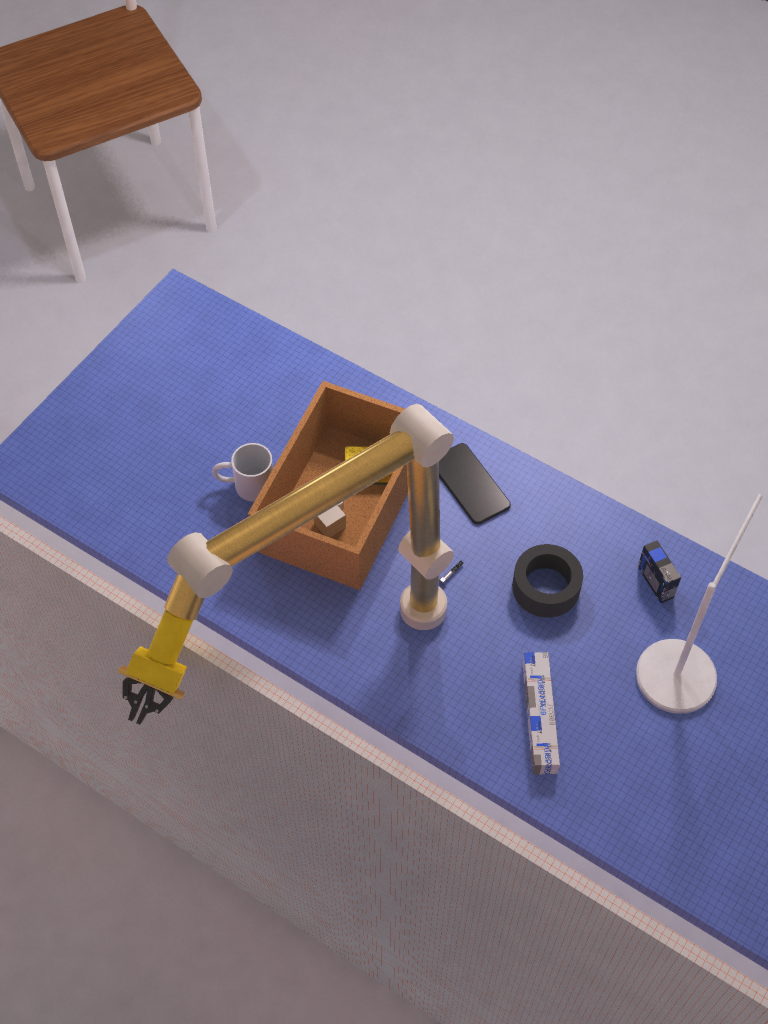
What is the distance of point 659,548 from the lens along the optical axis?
2.35 meters

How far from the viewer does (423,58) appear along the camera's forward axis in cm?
420.8

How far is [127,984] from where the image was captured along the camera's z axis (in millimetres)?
2771

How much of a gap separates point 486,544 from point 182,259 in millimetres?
1690

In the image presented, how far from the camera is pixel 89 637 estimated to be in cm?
215.6

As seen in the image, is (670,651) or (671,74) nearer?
(670,651)

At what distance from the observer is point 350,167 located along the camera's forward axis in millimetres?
3966

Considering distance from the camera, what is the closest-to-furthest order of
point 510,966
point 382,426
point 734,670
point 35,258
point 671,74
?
point 510,966 → point 734,670 → point 382,426 → point 35,258 → point 671,74

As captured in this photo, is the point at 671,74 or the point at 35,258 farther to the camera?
the point at 671,74

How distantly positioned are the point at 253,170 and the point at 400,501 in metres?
1.81

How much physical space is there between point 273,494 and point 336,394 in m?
0.22

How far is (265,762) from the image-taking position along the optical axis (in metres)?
2.11

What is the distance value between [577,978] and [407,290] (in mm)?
2132

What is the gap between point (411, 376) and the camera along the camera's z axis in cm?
357.2

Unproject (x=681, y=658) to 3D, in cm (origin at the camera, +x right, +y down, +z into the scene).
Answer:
(47.1, 23.2, 223.7)

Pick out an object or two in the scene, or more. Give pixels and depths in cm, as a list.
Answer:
- mug [247, 470]: 251.8 cm
- block [331, 521]: 241.5 cm

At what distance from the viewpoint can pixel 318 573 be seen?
7.885 feet

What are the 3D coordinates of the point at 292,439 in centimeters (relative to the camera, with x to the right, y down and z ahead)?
(-15.6, -12.4, 241.2)
